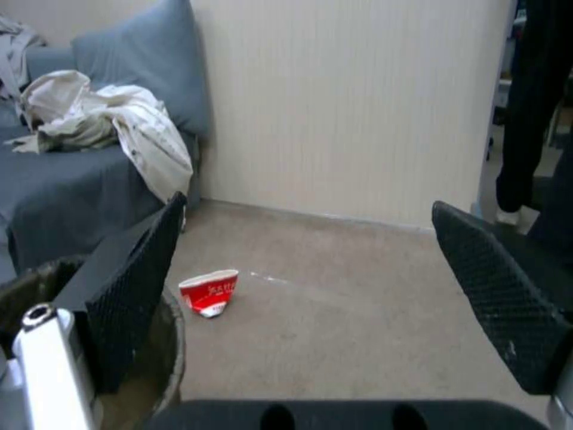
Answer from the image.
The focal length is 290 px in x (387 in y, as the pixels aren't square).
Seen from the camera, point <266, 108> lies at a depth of 122.6 cm.
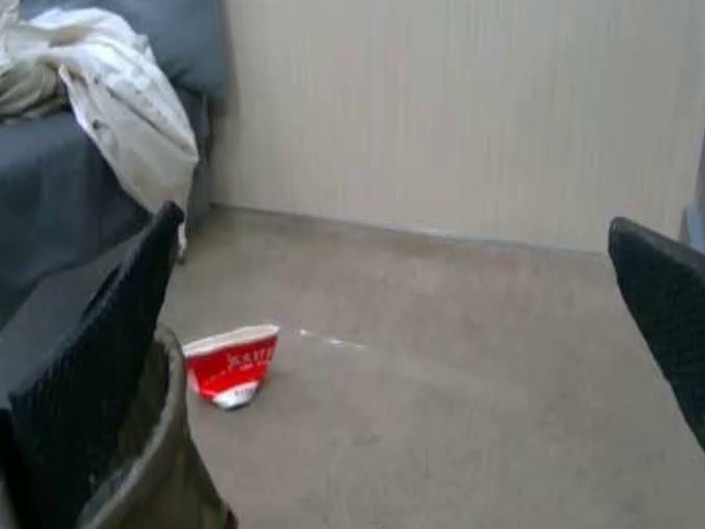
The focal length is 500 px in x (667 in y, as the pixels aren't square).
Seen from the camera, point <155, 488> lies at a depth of 31.5 cm.
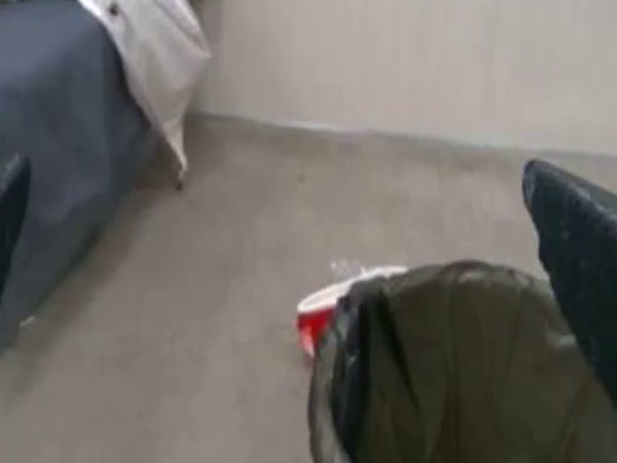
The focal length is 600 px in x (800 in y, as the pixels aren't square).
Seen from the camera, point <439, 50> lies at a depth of 122.6 cm.
